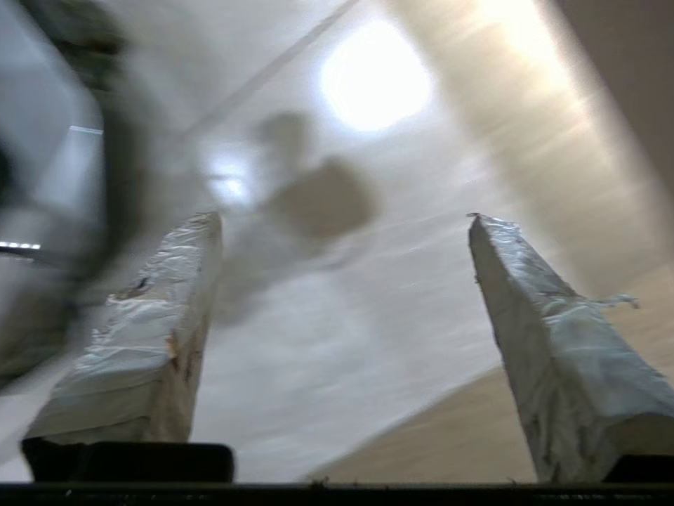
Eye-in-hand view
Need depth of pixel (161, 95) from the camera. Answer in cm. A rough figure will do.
Its depth is about 55 cm.
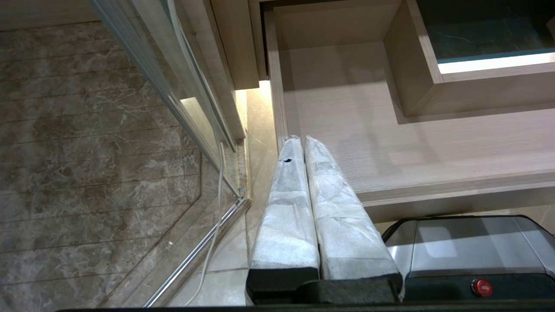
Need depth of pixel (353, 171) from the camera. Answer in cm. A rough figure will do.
Its depth is about 50 cm.
